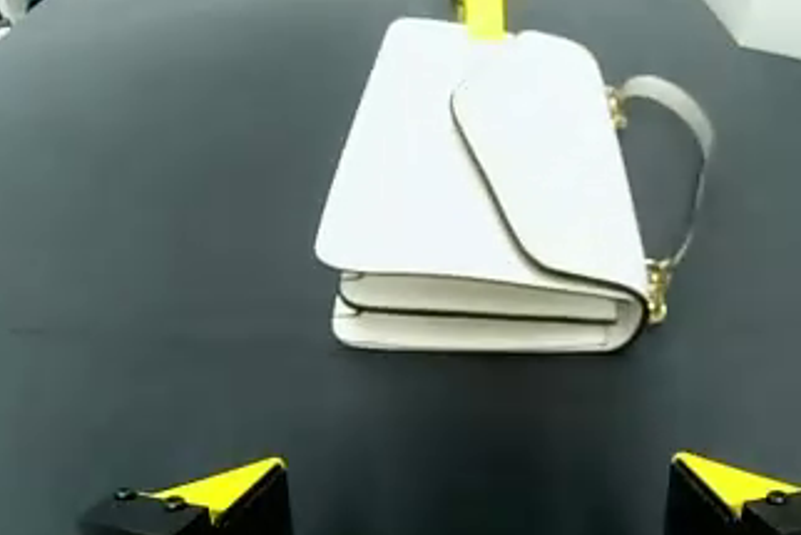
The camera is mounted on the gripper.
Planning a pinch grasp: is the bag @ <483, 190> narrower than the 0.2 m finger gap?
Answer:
Yes.
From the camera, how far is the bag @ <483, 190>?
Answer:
8.4 in.
